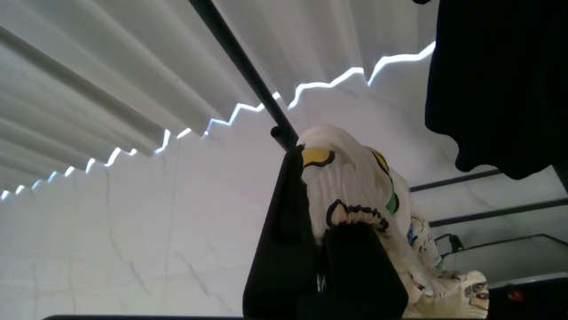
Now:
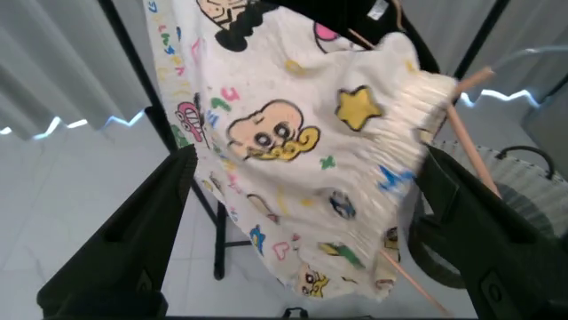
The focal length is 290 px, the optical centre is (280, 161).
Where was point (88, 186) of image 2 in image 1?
[210, 191]
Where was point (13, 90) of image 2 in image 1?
[130, 116]
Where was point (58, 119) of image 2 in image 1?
[168, 132]
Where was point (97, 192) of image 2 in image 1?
[220, 196]
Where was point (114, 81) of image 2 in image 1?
[208, 83]
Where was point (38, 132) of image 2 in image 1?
[157, 146]
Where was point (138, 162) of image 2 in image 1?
[249, 159]
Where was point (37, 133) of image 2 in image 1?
[157, 148]
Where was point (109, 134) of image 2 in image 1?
[214, 135]
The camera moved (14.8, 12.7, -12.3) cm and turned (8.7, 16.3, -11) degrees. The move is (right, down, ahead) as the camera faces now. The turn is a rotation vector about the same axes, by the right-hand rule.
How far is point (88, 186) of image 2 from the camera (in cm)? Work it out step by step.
Same point in image 1: (210, 191)
Lens distortion: small
Corrected for the turn = (210, 191) rotated by (-8.7, -16.3, 11) degrees = (100, 218)
Parallax in y = 218 − 186 = 32 px
Pixels from centre = 218 − 161 = 57 px
Depth = (focal length × move down − pixels from centre × move ahead) / parallax = (290 × 12.7 − 57 × (-12.3)) / 32 = (3683 − (-701.1)) / 32 = 4384.1 / 32 = 137.0 cm
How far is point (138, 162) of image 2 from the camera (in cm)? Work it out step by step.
Same point in image 1: (249, 159)
Lens distortion: small
Corrected for the turn = (249, 159) rotated by (-8.7, -16.3, 11) degrees = (157, 190)
Parallax in y = 190 − 162 = 28 px
Pixels from centre = 190 − 161 = 29 px
Depth = (focal length × move down − pixels from centre × move ahead) / parallax = (290 × 12.7 − 29 × (-12.3)) / 28 = (3683 − (-356.7)) / 28 = 4039.7 / 28 = 144.3 cm
